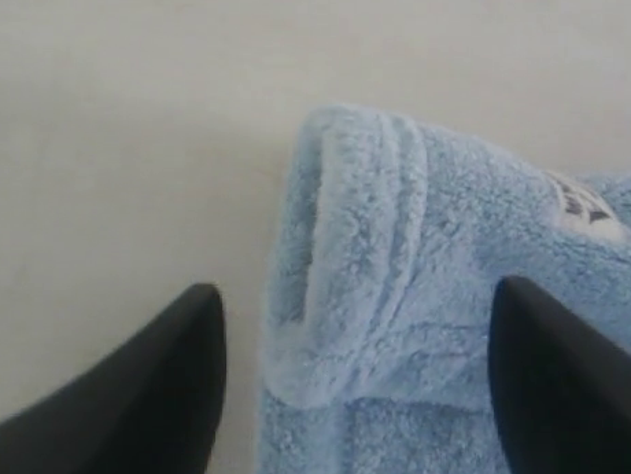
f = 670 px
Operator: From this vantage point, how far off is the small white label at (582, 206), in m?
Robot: Looks like 0.145 m.
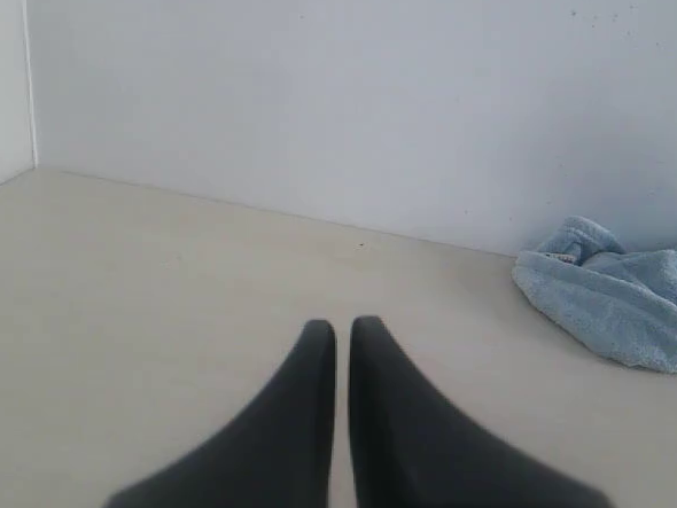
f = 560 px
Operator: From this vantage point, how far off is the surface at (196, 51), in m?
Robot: Looks like 0.629 m.
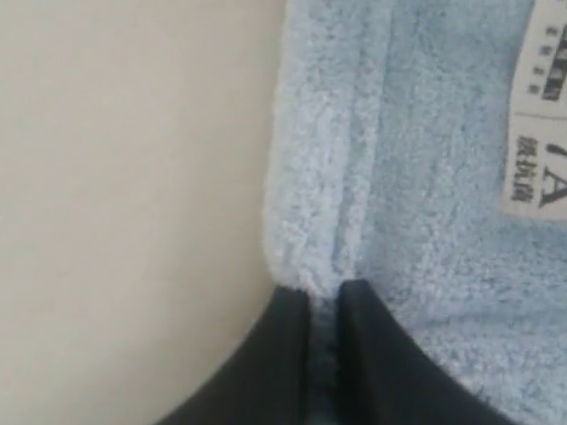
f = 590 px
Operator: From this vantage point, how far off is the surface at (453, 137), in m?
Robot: Looks like 0.122 m.
